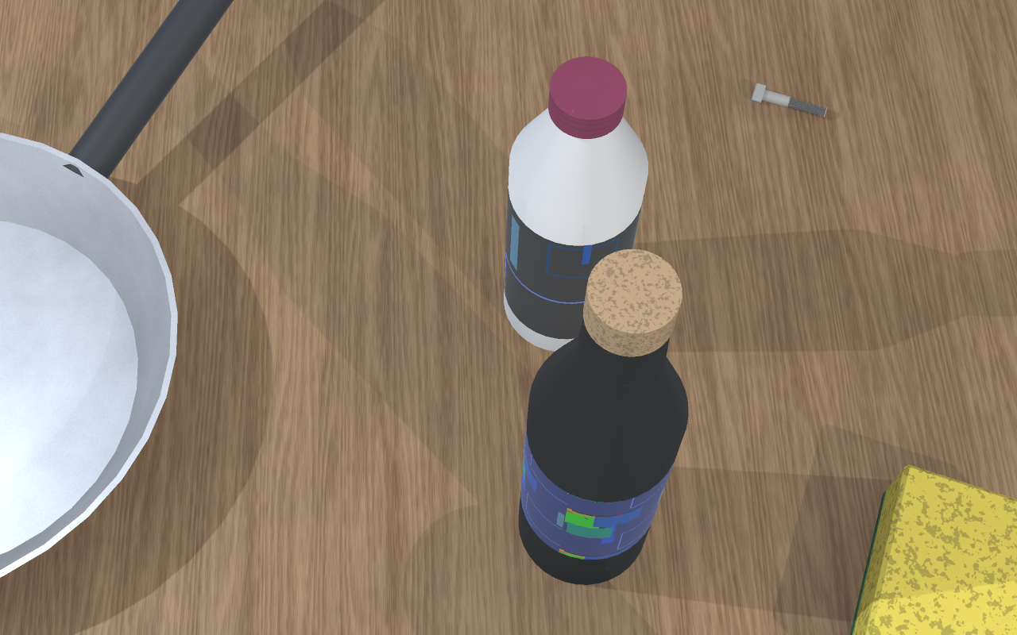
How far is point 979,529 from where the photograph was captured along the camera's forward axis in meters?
0.60

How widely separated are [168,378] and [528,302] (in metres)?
0.17

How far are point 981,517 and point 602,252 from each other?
0.20 metres

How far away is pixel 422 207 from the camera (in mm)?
708

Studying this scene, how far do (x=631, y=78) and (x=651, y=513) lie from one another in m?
0.28

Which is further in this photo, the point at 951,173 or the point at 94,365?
the point at 951,173

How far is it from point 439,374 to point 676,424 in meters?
0.20

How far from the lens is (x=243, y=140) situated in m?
0.72

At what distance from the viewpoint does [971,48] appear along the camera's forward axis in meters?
0.76

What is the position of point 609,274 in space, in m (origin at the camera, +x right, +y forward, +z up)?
(0.032, 0.430, 0.014)

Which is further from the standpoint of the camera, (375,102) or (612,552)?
(375,102)

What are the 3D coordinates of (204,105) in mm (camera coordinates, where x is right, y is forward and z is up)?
(-164, 734, 114)

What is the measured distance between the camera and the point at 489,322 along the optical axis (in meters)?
0.68

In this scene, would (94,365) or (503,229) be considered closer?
(94,365)

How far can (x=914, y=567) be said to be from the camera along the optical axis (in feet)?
1.93

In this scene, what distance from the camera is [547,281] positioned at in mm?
611

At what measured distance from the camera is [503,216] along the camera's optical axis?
2.320 feet
